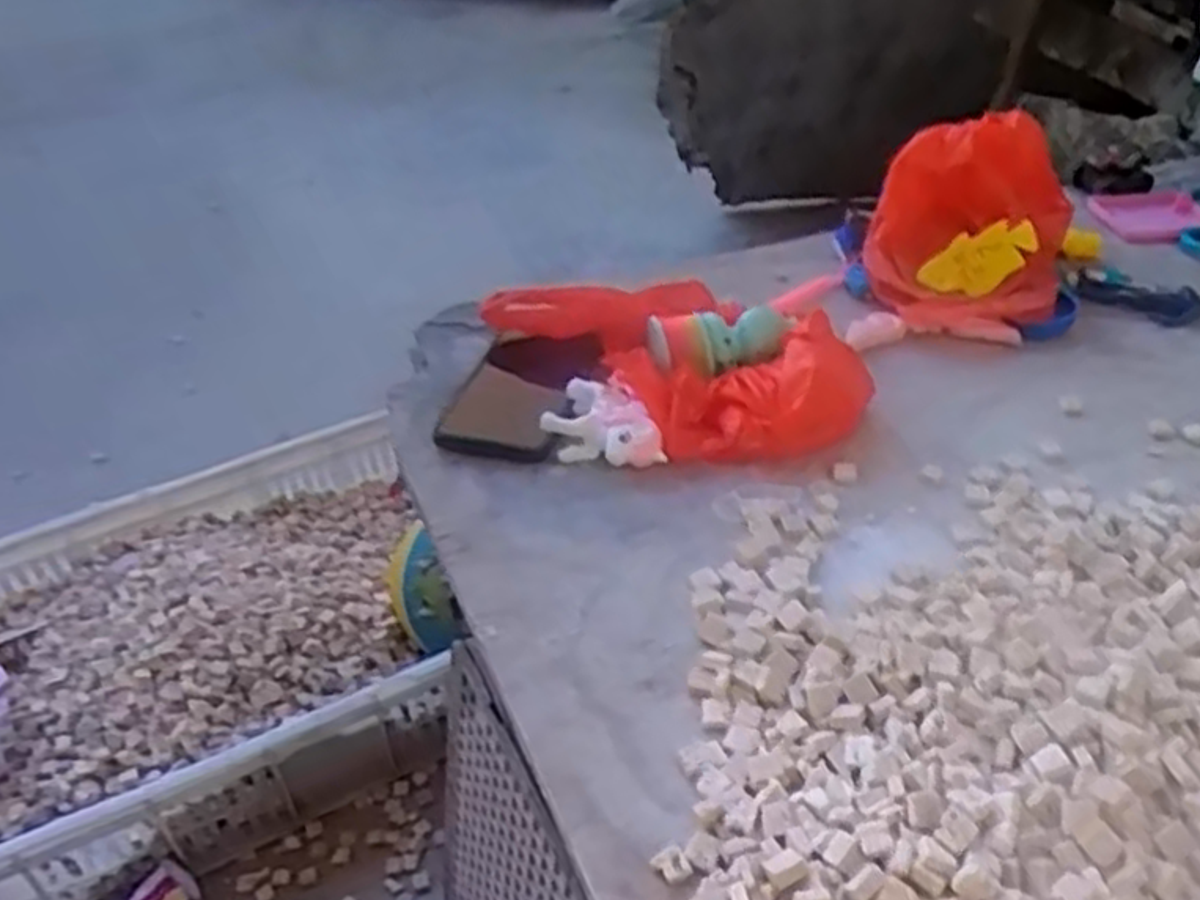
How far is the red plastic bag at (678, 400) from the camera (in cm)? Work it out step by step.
Edges: (482, 319), (831, 322)
True size ≈ 25.9 cm
Size in pixels = √((831 − 482)² + (322 − 319)²) = 349 px
Focal length ≈ 1050 px
Depth = focal length × true size / size in pixels = 1050 × 25.9 / 349 = 77.9 cm
